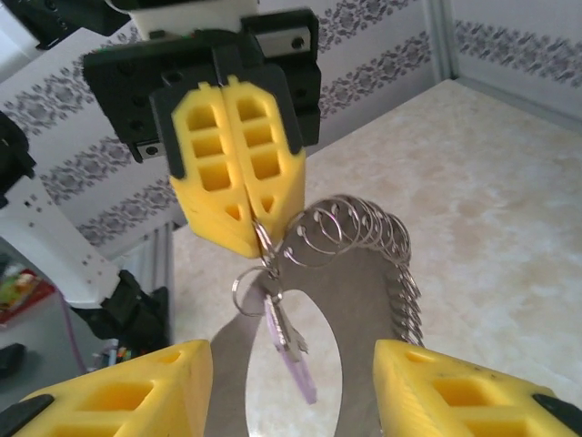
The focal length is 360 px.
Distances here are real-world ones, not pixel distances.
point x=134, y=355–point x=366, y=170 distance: 52cm
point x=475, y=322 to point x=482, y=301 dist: 3cm
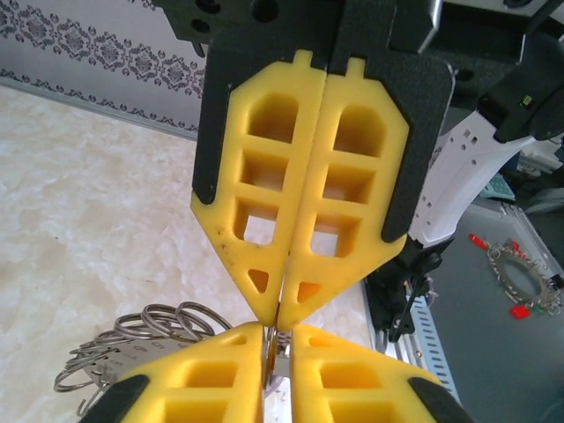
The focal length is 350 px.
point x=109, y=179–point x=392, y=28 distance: 54cm
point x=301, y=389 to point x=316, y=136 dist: 5cm
